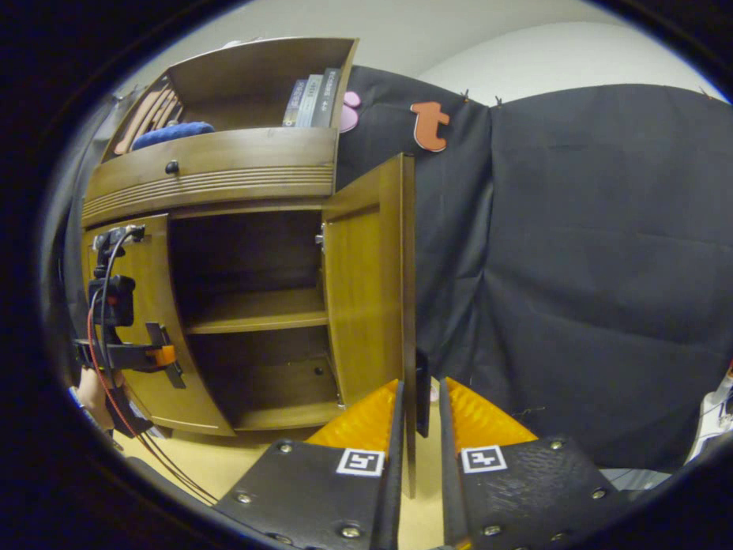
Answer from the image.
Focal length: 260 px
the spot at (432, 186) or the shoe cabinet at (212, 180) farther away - the spot at (432, 186)
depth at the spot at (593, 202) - 48.2 cm
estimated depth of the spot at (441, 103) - 82.0 cm
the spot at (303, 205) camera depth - 37.0 cm
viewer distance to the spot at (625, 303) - 39.6 cm
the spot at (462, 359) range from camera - 102.6 cm
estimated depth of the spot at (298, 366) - 74.4 cm
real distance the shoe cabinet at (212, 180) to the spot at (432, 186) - 76.9 cm
